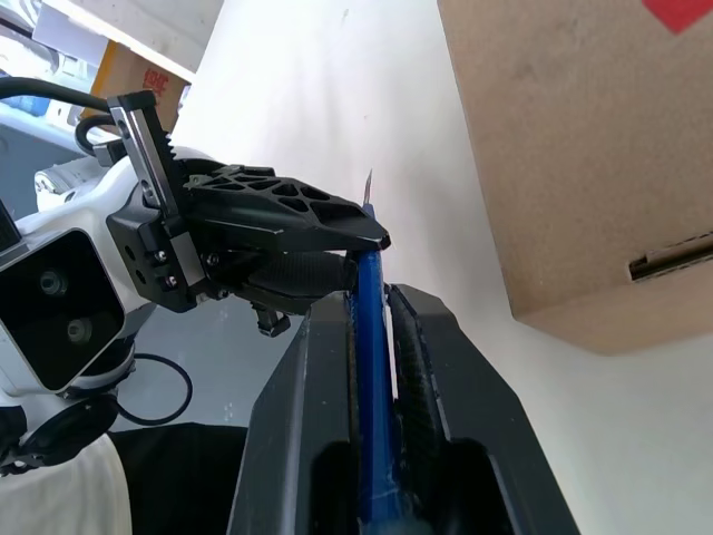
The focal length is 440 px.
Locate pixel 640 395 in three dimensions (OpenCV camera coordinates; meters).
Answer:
(0.084, 0.039, 0.127)

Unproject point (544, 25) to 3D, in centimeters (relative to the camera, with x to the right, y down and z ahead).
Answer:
(5.3, -6.5, 12.1)

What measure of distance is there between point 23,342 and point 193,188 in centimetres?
6.7

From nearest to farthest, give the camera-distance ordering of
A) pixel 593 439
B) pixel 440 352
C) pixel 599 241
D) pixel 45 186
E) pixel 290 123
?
pixel 440 352
pixel 599 241
pixel 593 439
pixel 45 186
pixel 290 123

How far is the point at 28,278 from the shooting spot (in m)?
0.129

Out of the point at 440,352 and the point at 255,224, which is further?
the point at 255,224

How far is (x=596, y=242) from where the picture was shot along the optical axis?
0.315 ft

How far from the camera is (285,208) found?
12.2cm

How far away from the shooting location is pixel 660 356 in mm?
126

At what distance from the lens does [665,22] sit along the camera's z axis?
0.095 metres

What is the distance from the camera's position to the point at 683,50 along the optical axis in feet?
0.299

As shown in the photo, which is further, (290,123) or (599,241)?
(290,123)

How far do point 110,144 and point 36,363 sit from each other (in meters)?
0.100

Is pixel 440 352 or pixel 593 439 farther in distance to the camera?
pixel 593 439

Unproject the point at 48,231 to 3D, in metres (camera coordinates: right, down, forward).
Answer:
(-0.100, -0.010, 0.145)

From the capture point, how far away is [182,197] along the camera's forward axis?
14.7 cm

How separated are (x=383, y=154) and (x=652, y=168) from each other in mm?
177

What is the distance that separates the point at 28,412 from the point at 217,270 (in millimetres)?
184

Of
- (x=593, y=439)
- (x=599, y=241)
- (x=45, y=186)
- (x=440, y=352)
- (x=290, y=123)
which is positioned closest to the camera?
(x=440, y=352)

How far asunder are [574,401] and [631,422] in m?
0.016

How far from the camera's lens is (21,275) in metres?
0.127

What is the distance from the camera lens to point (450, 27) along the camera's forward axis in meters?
0.153
